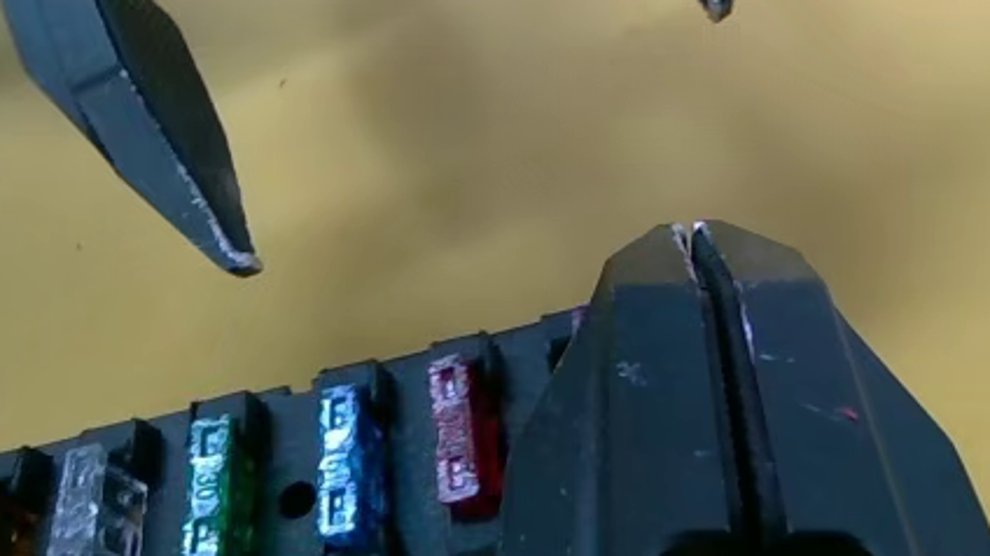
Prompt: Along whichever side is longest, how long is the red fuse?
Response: 2.0 centimetres

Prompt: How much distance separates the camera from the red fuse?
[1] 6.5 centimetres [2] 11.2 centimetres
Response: [2]

